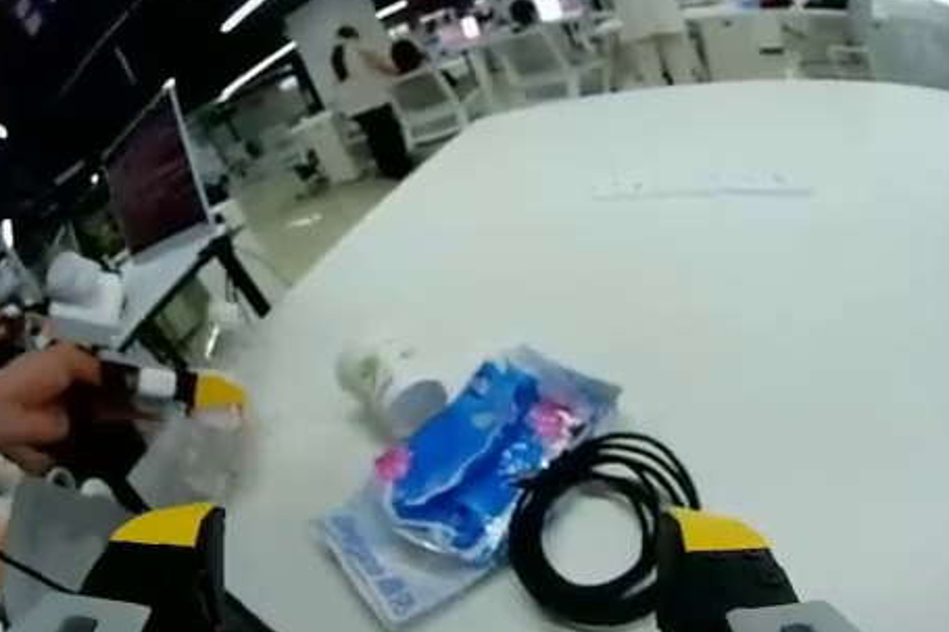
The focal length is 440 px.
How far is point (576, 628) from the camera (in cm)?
18.0
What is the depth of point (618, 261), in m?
0.422
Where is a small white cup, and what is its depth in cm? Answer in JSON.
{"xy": [378, 370], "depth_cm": 34.0}
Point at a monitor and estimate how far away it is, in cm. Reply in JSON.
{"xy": [155, 190], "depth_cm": 61.9}
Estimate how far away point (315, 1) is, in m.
3.806
